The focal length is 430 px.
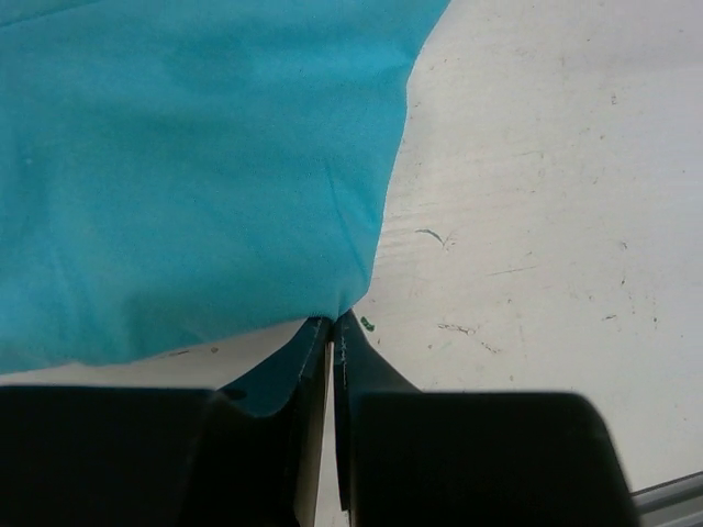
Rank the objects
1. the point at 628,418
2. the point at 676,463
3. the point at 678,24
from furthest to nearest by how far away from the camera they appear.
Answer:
the point at 676,463
the point at 628,418
the point at 678,24

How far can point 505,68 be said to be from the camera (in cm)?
15.7

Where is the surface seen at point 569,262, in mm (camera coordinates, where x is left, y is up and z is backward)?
(-98, 3, -193)

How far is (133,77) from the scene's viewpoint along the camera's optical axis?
130 mm

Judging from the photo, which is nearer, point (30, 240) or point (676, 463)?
point (30, 240)

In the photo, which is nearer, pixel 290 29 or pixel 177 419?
pixel 177 419

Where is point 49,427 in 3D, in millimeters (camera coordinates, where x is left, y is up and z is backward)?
(23, -12, -32)

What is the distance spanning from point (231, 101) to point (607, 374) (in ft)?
0.725

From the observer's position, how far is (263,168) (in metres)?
0.147

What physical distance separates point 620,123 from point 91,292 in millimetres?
213

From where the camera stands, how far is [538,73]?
0.527 ft

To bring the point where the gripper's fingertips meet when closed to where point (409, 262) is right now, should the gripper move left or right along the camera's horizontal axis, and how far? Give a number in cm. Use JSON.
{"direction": "right", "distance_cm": 2.9}

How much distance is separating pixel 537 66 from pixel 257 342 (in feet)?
0.492

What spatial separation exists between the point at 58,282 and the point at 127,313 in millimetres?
24

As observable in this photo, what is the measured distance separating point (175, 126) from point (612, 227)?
0.605 ft

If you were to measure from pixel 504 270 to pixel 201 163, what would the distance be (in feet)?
0.424

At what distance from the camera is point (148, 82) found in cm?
13.1

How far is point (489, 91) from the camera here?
15.9 centimetres

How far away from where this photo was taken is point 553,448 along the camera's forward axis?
0.032m

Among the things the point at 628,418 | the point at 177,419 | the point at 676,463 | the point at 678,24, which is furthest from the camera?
the point at 676,463

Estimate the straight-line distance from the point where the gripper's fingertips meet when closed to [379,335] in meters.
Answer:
0.039

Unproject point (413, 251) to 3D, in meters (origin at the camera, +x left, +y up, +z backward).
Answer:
(-0.025, 0.007, -0.173)

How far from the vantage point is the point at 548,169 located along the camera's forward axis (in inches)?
6.89

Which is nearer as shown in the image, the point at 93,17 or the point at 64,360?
the point at 93,17

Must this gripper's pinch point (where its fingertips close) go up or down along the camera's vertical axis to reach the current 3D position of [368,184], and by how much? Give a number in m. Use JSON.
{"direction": "up", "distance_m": 0.048}

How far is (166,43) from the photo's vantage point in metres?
0.129

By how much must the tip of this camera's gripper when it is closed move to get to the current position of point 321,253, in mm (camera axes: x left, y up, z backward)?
(5, 23, -12)
